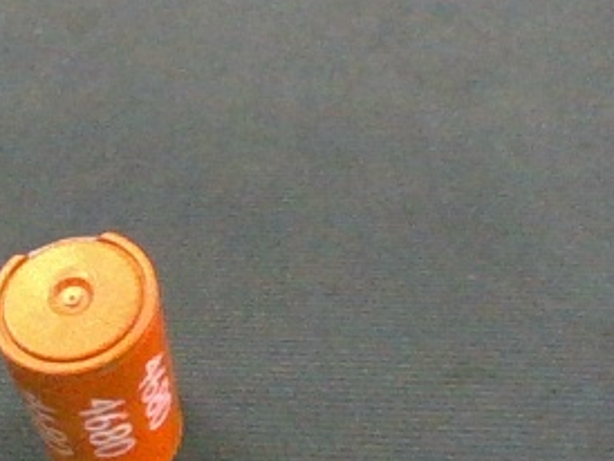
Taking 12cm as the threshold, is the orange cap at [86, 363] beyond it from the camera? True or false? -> True.
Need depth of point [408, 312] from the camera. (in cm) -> About 33.6cm.
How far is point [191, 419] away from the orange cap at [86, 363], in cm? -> About 8.6cm.
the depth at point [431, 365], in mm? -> About 321mm.
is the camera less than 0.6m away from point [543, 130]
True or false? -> True.
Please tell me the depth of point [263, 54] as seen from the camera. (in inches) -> About 17.0in.
